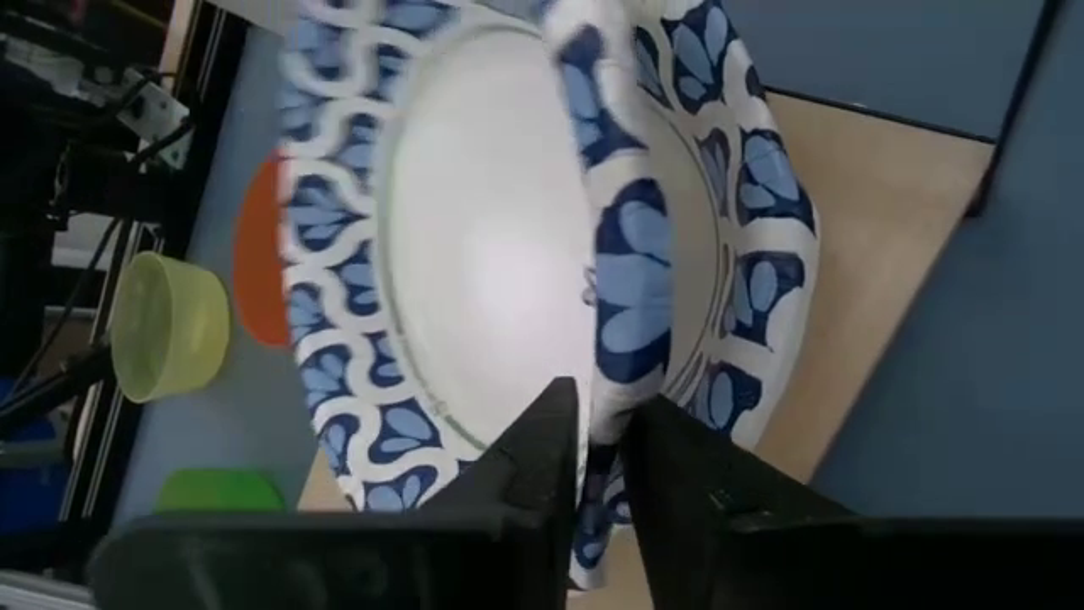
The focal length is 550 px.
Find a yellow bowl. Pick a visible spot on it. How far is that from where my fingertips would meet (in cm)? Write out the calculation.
Where the fingertips would meet: pixel (600, 400), depth ≈ 10.9 cm
Yellow bowl: pixel (171, 310), depth ≈ 46.9 cm
Ahead = object depth − fingertip depth = 46.9 − 10.9 = 36.0 cm
Right of the fingertips ≈ -33.5 cm
Down from the fingertips ≈ -1.5 cm
Straight-line distance = √(ahead² + right² + down²) = √(36.0² + (-33.5)² + (-1.5)²) = 49.2 cm
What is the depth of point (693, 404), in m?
0.12
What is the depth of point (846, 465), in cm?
19.3
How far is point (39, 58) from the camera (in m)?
0.43
